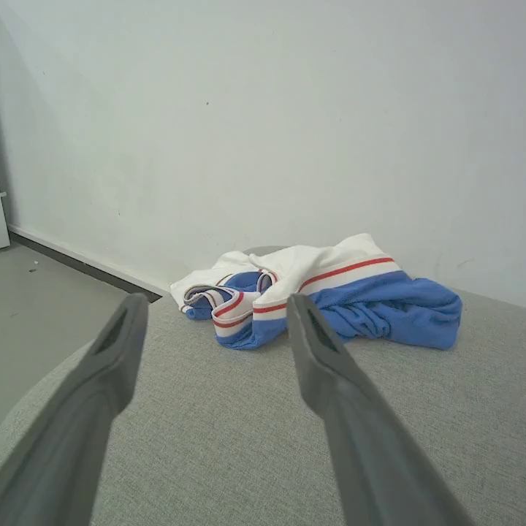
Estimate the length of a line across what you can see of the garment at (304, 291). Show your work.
Real size ≈ 31.1 cm
Opposite edges: (170, 291), (451, 291)
Size in the image = 451 - 170 = 281 px
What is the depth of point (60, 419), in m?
0.06
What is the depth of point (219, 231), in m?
0.88
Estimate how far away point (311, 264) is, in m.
0.34
